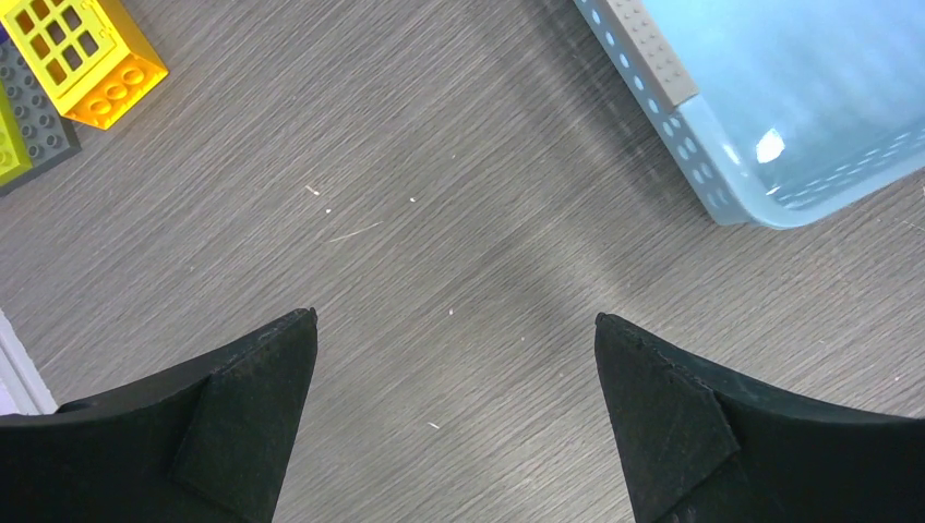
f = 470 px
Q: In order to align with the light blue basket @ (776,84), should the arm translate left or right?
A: Right
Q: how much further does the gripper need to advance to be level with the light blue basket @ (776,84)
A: 15.9 centimeters
